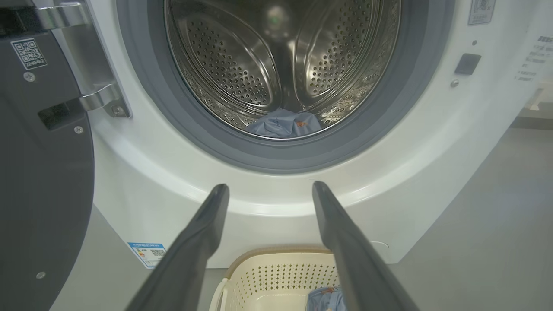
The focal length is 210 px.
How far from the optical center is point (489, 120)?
251 millimetres

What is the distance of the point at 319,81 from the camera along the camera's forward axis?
0.56 metres

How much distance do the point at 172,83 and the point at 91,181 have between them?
0.435 ft

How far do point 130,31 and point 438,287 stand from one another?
69.7 cm

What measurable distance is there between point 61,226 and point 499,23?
1.565 feet

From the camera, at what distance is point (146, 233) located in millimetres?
359

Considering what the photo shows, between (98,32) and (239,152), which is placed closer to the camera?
(98,32)

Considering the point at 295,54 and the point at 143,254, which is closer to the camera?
the point at 143,254

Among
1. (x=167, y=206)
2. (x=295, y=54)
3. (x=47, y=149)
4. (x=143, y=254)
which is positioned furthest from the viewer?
(x=295, y=54)

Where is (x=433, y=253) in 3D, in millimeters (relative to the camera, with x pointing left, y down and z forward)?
(-395, 256, 518)

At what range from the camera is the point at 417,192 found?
0.33 m

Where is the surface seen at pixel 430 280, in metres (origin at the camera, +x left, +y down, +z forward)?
(-0.350, 0.292, 0.467)

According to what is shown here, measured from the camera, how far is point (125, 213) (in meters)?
0.33

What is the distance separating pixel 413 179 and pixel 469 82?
142 millimetres

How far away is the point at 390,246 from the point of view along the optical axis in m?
0.43

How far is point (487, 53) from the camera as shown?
0.22 meters

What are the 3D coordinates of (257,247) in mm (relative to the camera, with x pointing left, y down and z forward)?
(35, 183, 402)

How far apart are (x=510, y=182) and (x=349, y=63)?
0.78 meters

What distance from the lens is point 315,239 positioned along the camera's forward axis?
1.304 ft

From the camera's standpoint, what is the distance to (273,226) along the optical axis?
36.5cm

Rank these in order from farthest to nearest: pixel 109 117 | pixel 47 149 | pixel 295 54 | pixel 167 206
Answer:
1. pixel 295 54
2. pixel 167 206
3. pixel 109 117
4. pixel 47 149

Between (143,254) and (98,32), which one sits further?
(143,254)

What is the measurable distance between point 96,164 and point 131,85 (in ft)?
0.41
